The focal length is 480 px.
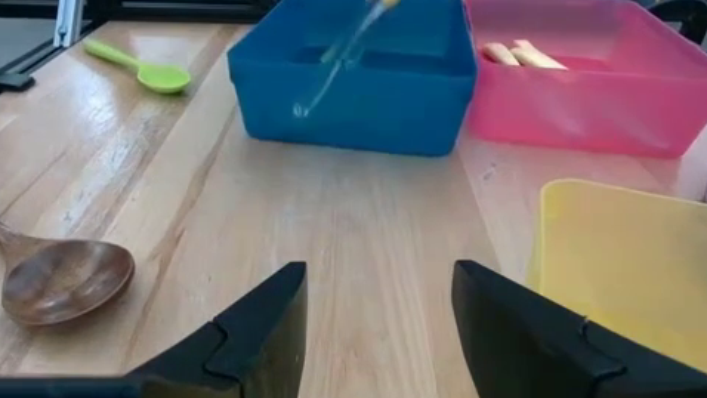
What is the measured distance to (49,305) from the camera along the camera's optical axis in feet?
0.72

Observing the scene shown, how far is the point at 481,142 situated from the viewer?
1.305 ft

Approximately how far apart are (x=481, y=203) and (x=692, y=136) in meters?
0.19

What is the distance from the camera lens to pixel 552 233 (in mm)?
237

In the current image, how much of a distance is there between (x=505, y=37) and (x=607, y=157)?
0.849ft

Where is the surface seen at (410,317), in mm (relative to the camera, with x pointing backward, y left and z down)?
(-244, -28, 60)

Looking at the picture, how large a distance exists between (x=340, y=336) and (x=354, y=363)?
0.64 inches

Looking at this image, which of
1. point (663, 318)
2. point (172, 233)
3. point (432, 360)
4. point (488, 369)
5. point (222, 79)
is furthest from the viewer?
point (222, 79)

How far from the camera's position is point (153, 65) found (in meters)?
0.47

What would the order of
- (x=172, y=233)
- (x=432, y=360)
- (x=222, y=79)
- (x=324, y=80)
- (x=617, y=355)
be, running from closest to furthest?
(x=617, y=355), (x=432, y=360), (x=172, y=233), (x=324, y=80), (x=222, y=79)

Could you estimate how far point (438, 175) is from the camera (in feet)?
1.17

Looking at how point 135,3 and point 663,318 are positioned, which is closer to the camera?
point 663,318

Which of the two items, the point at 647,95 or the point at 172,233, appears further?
the point at 647,95

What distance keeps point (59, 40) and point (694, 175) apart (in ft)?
2.14

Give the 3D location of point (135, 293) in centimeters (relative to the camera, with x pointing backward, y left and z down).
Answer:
(-24.7, 11.4, 5.0)

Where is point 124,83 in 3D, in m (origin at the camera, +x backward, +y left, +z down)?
(-0.468, 0.228, -0.115)

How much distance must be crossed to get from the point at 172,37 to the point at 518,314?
2.001 feet

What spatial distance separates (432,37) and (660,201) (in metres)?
0.37

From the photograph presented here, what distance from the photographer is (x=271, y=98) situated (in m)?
0.34

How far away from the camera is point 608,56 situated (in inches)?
22.01

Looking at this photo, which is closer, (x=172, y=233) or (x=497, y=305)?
(x=497, y=305)

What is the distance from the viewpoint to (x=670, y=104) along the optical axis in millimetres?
360

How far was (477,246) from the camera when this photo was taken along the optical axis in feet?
0.96
